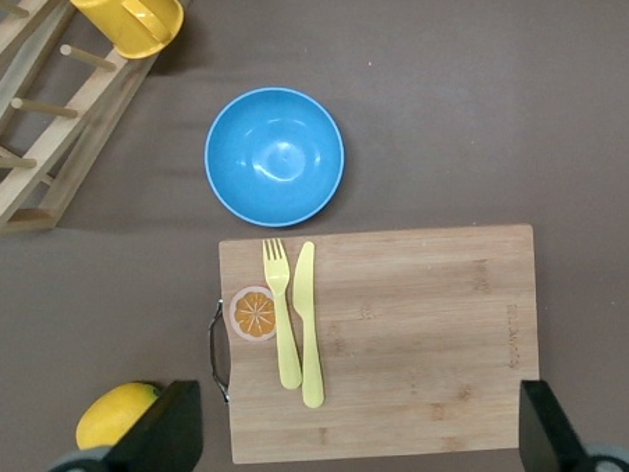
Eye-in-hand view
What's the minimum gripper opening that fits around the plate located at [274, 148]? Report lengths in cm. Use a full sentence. Measured across, the plate located at [274, 148] comes to 13.6 cm.
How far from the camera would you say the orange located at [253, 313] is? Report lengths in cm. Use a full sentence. Relative to the camera, the orange located at [253, 313] sits at a depth of 56.3 cm.
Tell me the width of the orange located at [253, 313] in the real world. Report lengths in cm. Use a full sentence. The width of the orange located at [253, 313] is 4.6 cm.
